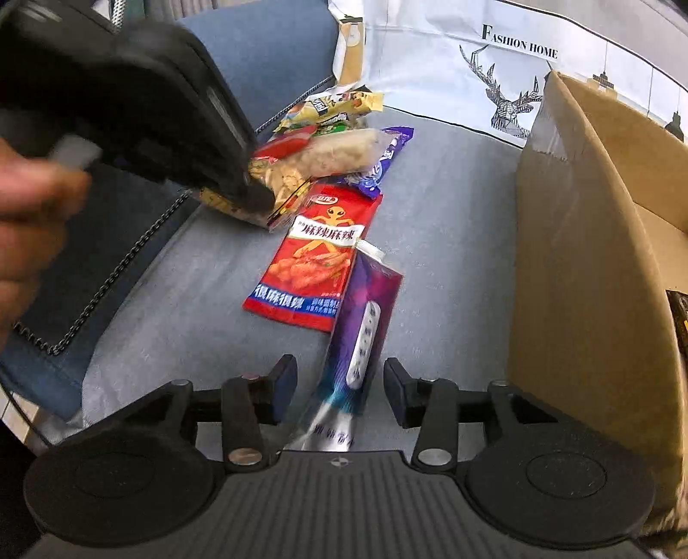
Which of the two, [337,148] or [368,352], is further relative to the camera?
[337,148]

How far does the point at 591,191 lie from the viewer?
0.115 m

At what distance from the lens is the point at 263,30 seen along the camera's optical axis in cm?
25.2

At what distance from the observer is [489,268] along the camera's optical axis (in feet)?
0.758

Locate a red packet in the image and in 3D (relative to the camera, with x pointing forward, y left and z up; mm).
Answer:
[314,253], at (225, 18, 24)

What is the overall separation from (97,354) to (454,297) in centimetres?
25.7

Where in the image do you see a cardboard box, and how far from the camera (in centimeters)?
(572, 267), 12.9 centimeters

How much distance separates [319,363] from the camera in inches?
7.46

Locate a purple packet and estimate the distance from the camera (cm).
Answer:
(366, 318), 18.0 cm

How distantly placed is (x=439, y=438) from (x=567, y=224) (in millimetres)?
147

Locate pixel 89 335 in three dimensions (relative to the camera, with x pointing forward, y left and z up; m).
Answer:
(0.172, 0.174, -0.033)

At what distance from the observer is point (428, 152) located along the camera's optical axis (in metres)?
0.322

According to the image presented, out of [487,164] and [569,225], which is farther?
[487,164]

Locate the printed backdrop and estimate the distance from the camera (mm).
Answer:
(507, 73), 375 mm

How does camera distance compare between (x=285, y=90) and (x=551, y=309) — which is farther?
(x=285, y=90)

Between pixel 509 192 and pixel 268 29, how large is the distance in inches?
12.16

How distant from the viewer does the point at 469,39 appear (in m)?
0.370

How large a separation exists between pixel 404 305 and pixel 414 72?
42.3 cm

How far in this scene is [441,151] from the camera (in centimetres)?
32.4

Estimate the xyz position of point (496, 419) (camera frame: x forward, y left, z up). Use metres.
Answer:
(0.069, -0.039, -0.033)

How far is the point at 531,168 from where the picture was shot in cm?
24.2
